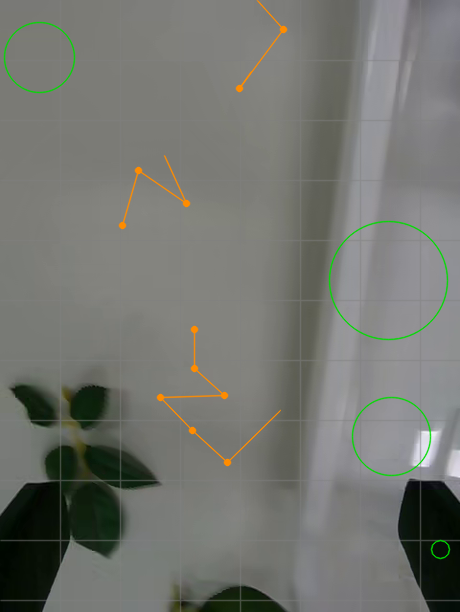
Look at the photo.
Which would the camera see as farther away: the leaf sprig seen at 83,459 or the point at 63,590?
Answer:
The point at 63,590 lies farther out.
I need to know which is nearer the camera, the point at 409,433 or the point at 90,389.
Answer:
Closer: the point at 409,433
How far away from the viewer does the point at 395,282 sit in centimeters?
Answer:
I'd say 19.9 centimetres.
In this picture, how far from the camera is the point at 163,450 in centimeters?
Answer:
The point at 163,450 sits about 26.5 centimetres away.
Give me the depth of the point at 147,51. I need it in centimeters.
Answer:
20.2 centimetres, roughly.
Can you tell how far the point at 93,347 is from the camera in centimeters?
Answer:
It's about 25.8 centimetres away.
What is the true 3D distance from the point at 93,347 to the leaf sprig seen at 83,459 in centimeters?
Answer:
Around 9.3 centimetres.
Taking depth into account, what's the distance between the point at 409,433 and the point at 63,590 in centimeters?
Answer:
32.9 centimetres or so.
